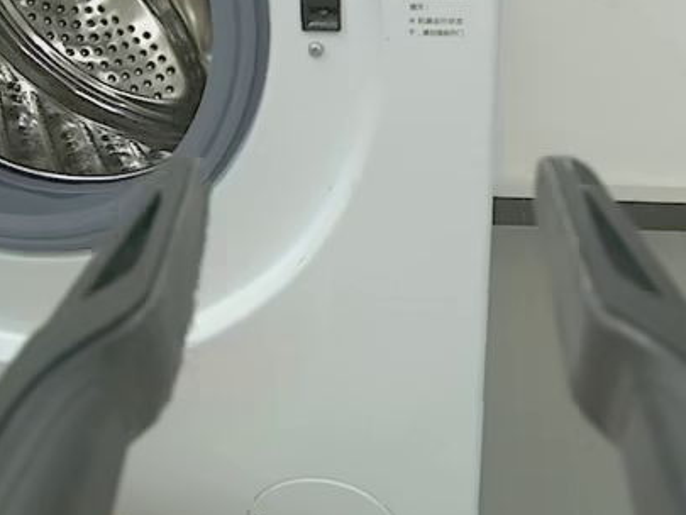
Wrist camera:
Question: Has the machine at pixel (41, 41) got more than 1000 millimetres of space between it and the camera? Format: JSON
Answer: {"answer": false}

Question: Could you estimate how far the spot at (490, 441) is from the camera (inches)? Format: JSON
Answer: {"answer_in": 33.3}

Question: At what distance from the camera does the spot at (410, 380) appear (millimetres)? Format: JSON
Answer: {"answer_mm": 565}

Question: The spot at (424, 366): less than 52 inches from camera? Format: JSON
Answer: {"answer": true}

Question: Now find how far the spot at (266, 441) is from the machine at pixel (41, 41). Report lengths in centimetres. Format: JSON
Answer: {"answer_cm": 46.4}

